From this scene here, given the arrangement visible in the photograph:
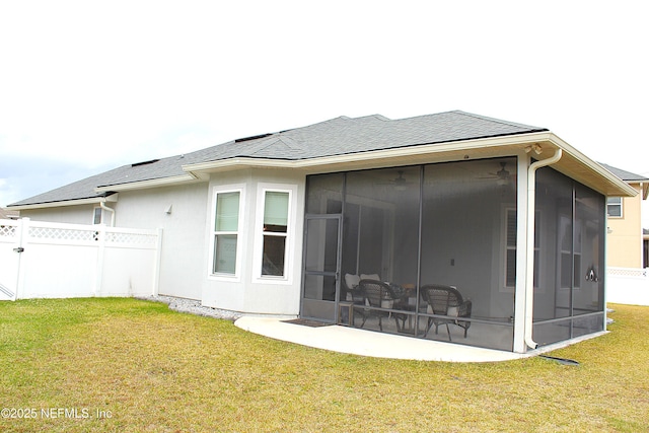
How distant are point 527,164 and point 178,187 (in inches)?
330

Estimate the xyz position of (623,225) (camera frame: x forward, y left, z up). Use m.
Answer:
(20.30, -12.41, -0.38)

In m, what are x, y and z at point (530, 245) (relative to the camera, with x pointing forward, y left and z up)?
(6.71, -2.83, -0.40)

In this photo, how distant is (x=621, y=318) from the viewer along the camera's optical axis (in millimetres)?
12680

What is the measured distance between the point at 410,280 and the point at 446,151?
2104mm

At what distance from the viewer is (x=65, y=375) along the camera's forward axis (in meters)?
4.82

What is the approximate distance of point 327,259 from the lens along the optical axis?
29.5 ft

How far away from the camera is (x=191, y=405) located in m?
4.17

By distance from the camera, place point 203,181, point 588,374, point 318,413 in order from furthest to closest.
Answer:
point 203,181
point 588,374
point 318,413

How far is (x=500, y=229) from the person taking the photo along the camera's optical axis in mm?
7051

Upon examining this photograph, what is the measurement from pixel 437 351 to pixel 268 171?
15.1 feet

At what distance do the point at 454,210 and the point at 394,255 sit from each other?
3.98ft

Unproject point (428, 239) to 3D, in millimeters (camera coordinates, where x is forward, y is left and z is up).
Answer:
(7629, -1623, -364)

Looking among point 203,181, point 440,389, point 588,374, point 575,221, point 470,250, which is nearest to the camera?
point 440,389

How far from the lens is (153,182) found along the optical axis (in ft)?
39.7

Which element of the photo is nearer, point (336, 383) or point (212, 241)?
point (336, 383)

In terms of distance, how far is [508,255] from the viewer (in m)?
6.89

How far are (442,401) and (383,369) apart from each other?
116 cm

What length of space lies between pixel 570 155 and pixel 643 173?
17333mm

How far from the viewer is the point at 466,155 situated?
724 centimetres

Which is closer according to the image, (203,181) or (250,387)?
(250,387)

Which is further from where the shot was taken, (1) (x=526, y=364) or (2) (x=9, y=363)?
(1) (x=526, y=364)

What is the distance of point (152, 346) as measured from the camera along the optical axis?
630 cm
